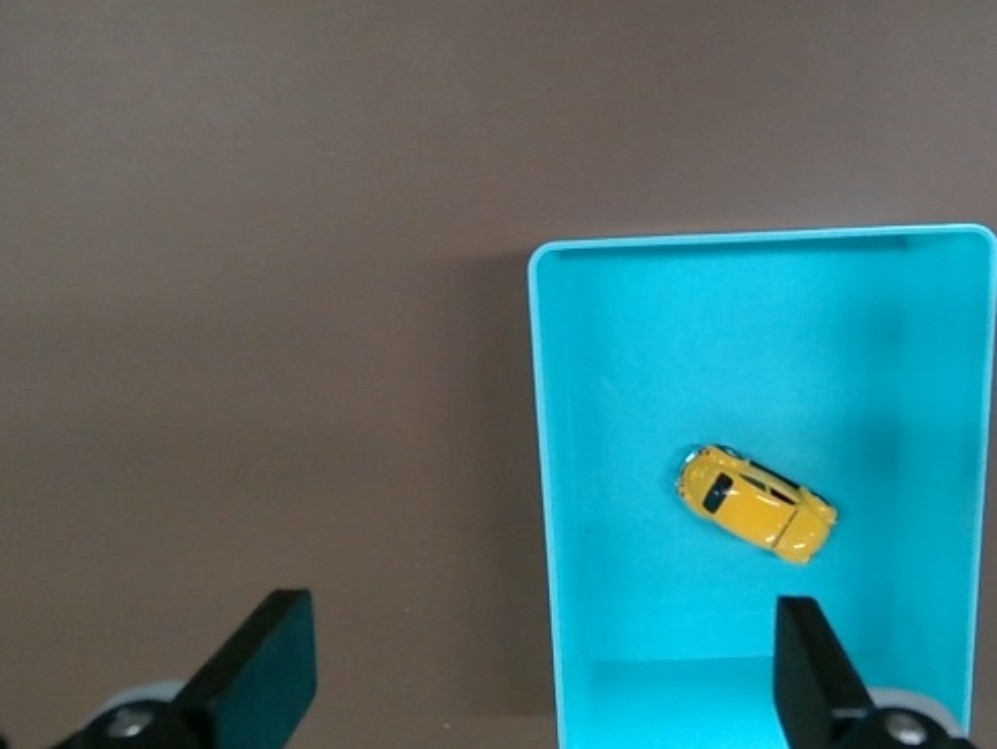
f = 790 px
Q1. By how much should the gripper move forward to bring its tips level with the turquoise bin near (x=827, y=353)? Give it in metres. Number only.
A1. 0.350

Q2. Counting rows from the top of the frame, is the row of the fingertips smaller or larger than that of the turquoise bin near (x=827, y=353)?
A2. larger

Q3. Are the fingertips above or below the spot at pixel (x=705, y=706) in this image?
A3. above

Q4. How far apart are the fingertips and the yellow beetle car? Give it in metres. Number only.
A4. 0.358

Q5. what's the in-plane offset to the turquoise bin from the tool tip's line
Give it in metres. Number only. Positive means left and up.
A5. (-0.160, +0.002)

